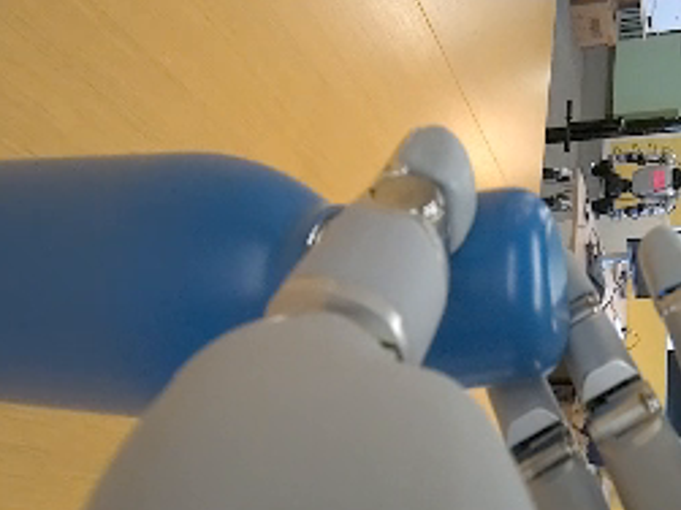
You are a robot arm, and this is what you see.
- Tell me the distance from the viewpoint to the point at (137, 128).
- 0.399 meters.
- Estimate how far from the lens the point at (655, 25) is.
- 5.202 meters.
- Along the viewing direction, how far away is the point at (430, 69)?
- 0.748 meters.
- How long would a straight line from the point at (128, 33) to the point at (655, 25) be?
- 5.878 meters.
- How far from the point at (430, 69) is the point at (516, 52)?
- 0.394 meters.
